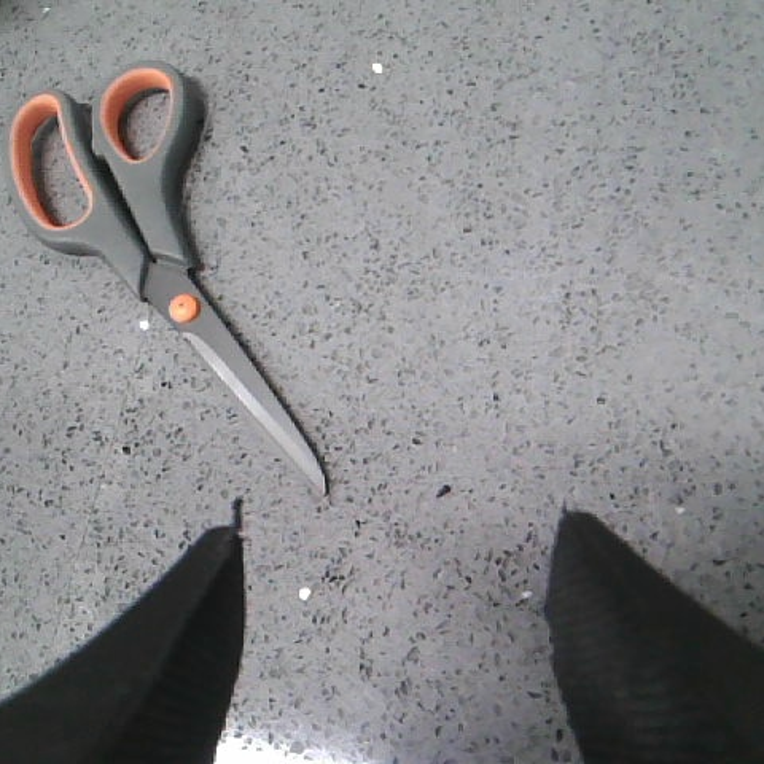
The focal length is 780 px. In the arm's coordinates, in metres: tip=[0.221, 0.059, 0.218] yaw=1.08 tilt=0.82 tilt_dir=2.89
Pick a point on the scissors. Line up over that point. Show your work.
Scissors: at (131, 222)
Going straight down, the gripper lands at: (504, 640)
Gap right in the image: about -0.119 m
Gap up in the image: about 0.148 m
Image right, in the arm's axes = (cos(yaw), sin(yaw)) = (cos(1.08), sin(1.08)) = (0.471, 0.882)
Image up, in the arm's axes = (-sin(yaw), cos(yaw)) = (-0.882, 0.471)
Move = gap right * image right + gap up * image up = -0.119 * (0.471, 0.882) + 0.148 * (-0.882, 0.471) = (-0.187, -0.035) m
New position = tip + move = (0.221, 0.059) + (-0.187, -0.035) = (0.034, 0.024) m
Length of the move = sqrt((-0.187)^2 + (-0.035)^2) = 0.190 m
Lined up to begin with (within 0.02 m)? 0.190 >= 0.02, so no
